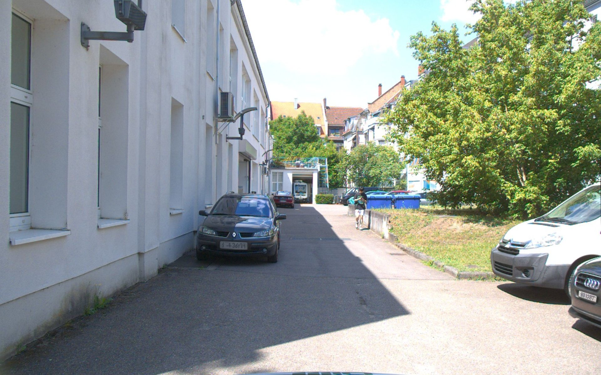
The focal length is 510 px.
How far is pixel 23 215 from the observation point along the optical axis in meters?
5.19

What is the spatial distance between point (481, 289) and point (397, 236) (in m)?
7.30

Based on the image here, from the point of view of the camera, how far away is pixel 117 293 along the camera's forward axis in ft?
23.7

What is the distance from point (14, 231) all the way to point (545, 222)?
294 inches

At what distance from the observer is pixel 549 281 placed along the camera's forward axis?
7.31m

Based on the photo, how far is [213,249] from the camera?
1027 centimetres

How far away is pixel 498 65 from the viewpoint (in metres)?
18.2

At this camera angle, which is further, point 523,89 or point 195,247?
point 523,89

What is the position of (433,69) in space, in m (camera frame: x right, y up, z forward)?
(4.90, 4.20, 19.36)

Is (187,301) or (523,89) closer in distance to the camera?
(187,301)

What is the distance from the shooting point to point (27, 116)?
541 cm

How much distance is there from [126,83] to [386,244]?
10.4m

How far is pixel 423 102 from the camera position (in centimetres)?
2010

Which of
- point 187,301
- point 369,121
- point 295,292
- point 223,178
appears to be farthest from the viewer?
point 369,121

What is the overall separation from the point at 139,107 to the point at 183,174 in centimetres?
342

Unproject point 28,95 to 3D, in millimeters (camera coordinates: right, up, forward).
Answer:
(-2978, 918, 5447)

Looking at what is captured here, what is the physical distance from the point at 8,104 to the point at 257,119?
31394 millimetres

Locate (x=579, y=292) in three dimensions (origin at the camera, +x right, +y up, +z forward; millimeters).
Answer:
(3183, -1193, 5866)

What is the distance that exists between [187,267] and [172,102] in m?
3.25

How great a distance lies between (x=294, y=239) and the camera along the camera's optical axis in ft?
56.5

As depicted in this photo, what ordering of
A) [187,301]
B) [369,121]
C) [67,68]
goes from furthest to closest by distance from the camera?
[369,121], [187,301], [67,68]

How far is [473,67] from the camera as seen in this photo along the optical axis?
59.6 feet

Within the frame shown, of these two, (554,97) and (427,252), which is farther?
(554,97)
